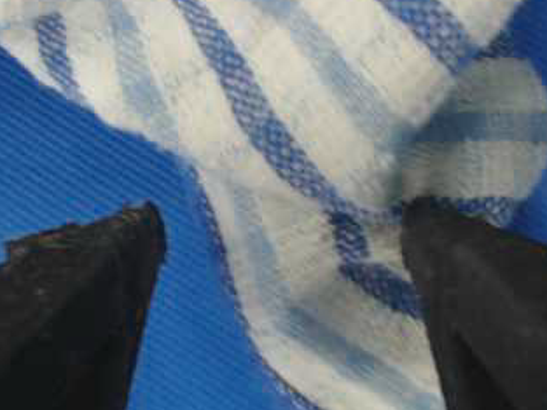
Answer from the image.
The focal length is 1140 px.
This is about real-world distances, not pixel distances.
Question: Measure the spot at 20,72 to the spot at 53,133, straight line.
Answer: 12 millimetres

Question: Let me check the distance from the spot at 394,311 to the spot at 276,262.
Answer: 20 millimetres

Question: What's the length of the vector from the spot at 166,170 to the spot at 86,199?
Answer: 14 millimetres

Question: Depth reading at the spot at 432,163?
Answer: 168 millimetres

